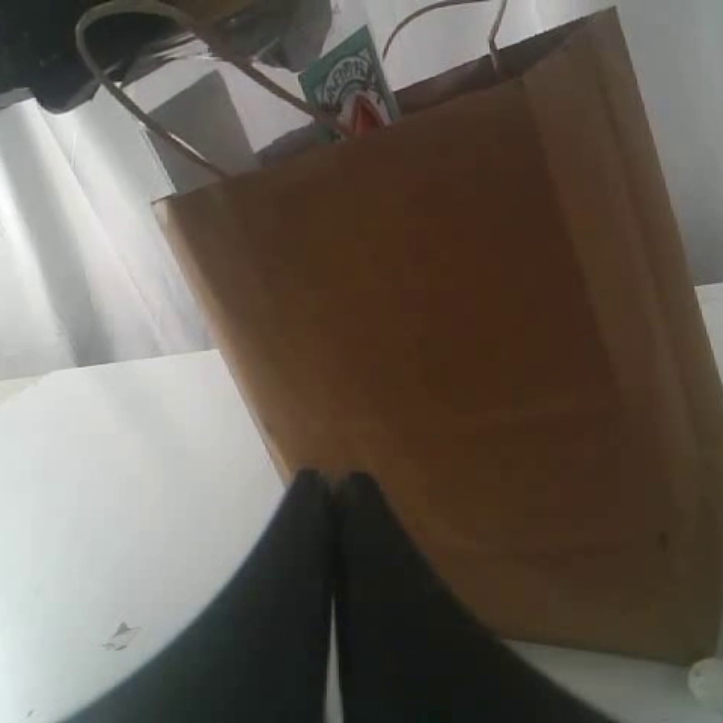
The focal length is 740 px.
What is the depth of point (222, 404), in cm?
87.7
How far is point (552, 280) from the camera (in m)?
0.28
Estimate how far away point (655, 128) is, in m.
0.70
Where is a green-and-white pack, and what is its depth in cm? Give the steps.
Location: (347, 80)
Opposite edges: (307, 100), (382, 72)
Span in the image = √((382 − 307)² + (100 − 72)²) = 80 px
True span ≈ 3.2 cm
Distance = focal length × true span ÷ span in the image = 740 × 3.2 ÷ 80 = 29.6 cm
